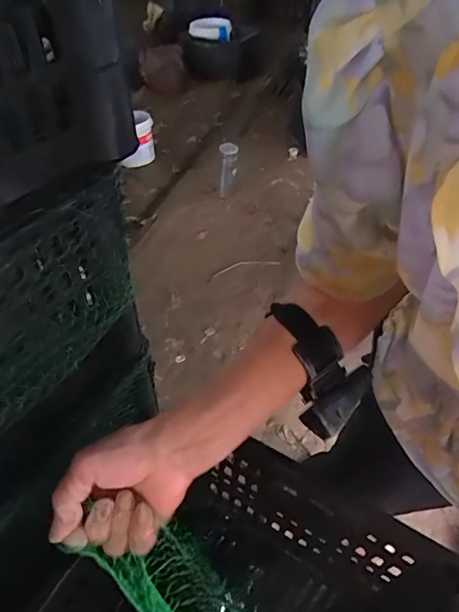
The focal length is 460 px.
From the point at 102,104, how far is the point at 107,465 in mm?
243

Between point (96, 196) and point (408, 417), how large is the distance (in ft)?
1.047

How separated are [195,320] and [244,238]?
462 millimetres

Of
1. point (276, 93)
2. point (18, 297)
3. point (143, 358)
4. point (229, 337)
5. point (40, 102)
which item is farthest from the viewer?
point (276, 93)

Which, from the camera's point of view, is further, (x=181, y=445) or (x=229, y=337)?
(x=229, y=337)

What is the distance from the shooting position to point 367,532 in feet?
1.386

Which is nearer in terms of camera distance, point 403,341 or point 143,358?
point 403,341

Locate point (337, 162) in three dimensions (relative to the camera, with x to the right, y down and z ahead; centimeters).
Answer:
(6.2, -8.2, 26.1)

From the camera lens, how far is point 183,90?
2518 mm

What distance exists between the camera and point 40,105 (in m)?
0.248

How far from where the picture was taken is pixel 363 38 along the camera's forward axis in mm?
215

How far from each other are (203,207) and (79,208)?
4.770ft

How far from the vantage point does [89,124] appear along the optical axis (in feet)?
0.907

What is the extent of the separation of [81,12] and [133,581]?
0.352 meters

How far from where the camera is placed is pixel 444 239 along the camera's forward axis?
0.670 feet

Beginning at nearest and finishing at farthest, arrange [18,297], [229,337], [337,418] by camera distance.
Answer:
[18,297] → [337,418] → [229,337]

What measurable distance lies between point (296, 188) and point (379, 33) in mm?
1699

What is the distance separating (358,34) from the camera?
21.5 cm

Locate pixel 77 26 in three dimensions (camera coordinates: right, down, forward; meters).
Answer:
(-0.077, -0.141, 0.231)

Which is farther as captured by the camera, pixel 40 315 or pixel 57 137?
pixel 40 315

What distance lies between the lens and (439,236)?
0.672 ft

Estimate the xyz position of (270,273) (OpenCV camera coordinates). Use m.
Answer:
(0.137, -0.107, 1.510)

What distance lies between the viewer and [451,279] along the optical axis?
0.228 meters
